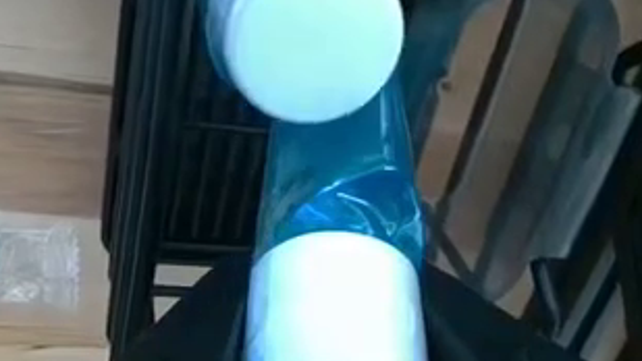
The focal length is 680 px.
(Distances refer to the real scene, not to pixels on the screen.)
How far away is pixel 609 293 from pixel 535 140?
64 millimetres

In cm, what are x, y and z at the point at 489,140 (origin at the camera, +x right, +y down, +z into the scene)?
(5.2, -1.3, 21.8)

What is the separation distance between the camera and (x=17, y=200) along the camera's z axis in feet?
0.61

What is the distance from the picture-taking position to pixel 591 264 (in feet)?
0.78

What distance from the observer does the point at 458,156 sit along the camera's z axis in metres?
0.22

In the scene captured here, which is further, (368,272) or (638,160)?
(638,160)

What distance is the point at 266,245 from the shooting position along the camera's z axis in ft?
0.29

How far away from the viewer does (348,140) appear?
0.10 metres

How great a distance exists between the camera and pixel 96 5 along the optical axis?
0.16 meters

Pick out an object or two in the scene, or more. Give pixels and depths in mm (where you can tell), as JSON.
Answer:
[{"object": "black wire-mesh holder", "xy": [175, 100]}, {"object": "white cap", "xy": [306, 25], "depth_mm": 87}]

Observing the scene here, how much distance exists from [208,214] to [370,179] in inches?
3.83

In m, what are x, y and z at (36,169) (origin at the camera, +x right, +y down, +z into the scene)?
(-0.080, -0.003, 0.183)

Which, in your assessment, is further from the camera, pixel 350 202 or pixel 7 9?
pixel 7 9

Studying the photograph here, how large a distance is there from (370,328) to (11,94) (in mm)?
134

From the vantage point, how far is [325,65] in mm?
90

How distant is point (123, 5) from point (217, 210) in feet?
0.20

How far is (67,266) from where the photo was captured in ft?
0.66

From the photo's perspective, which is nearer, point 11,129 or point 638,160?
point 11,129
